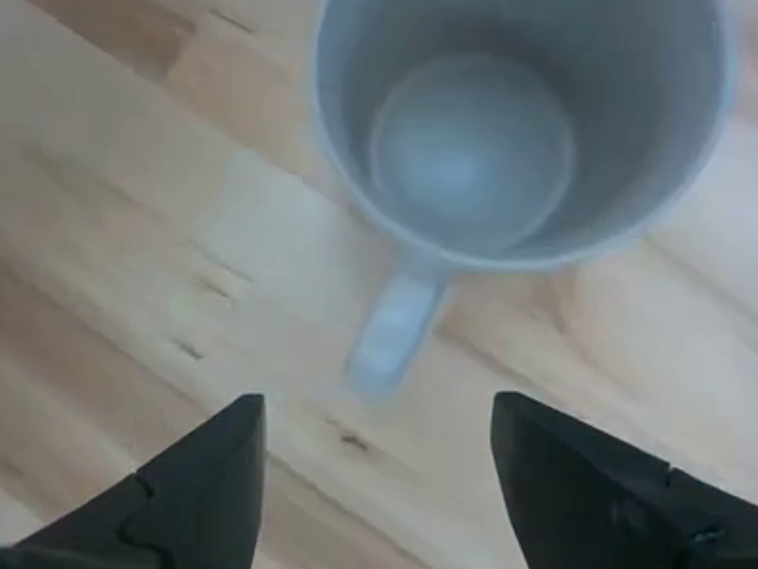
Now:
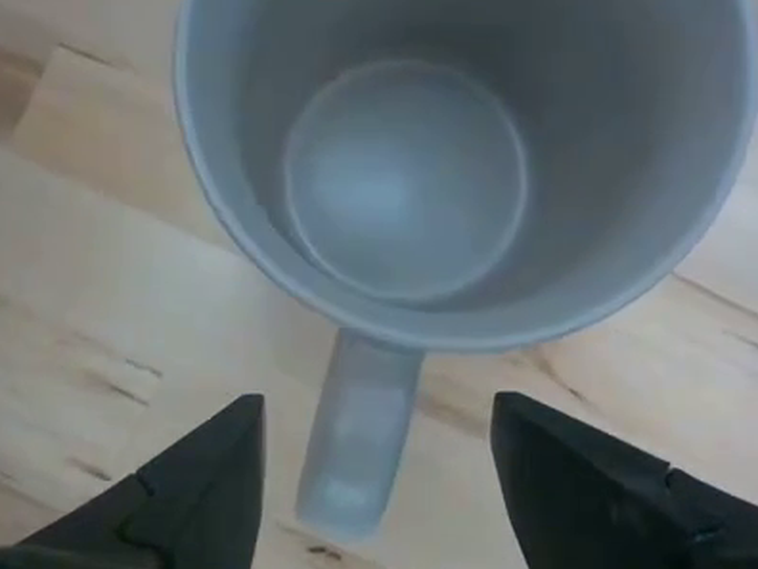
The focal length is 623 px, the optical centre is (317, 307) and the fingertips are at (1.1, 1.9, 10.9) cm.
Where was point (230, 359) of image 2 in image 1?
[308, 277]
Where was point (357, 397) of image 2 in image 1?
[392, 295]
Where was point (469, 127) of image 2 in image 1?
[530, 114]
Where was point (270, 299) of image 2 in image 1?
[348, 236]
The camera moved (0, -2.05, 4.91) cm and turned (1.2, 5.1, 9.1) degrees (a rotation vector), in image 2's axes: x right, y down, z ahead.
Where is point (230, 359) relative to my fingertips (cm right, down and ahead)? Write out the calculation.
Same point in image 1: (308, 277)
Lens distortion: small
Without the rotation = (308, 277) rotated by (-1.2, -5.1, -9.1) degrees = (249, 296)
Parallax in y = 296 - 359 = -63 px
Pixels from centre = 296 - 307 = -11 px
Depth = (focal length · move down - pixels from centre · move ahead) / parallax = (623 · (-2.05) - (-11) · 4.91) / (-63) = (-1277.15 - (-54.01)) / (-63) = -1223.14 / (-63) = 19.4 cm
Right of the camera = (x - centre x) · depth / focal length = (230 - 317) · 19.4 / 623 = -2.7 cm
Down from the camera = (y - centre y) · depth / focal length = (359 - 307) · 19.4 / 623 = 1.6 cm
From the fingertips = (right, down, depth) - fingertips = (-2.7, 1.6, 19.4) - (1.1, 1.9, 10.9) = (-3.8, -0.3, 8.5) cm
Would closing now pinch that exact spot? no
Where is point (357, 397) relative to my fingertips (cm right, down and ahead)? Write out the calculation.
Same point in image 1: (392, 295)
Lens distortion: small
Without the rotation = (392, 295) rotated by (-1.2, -5.1, -9.1) degrees = (335, 301)
Parallax in y = 301 - 397 = -96 px
Pixels from centre = 301 - 307 = -6 px
Depth = (focal length · move down - pixels from centre · move ahead) / parallax = (623 · (-2.05) - (-6) · 4.91) / (-96) = (-1277.15 - (-29.46)) / (-96) = -1247.69 / (-96) = 13.0 cm
Right of the camera = (x - centre x) · depth / focal length = (357 - 317) · 13.0 / 623 = 0.8 cm
Down from the camera = (y - centre y) · depth / focal length = (397 - 307) · 13.0 / 623 = 1.9 cm
From the fingertips = (right, down, depth) - fingertips = (0.8, 1.9, 13.0) - (1.1, 1.9, 10.9) = (-0.3, 0.0, 2.1) cm
Would closing now pinch that exact spot? no
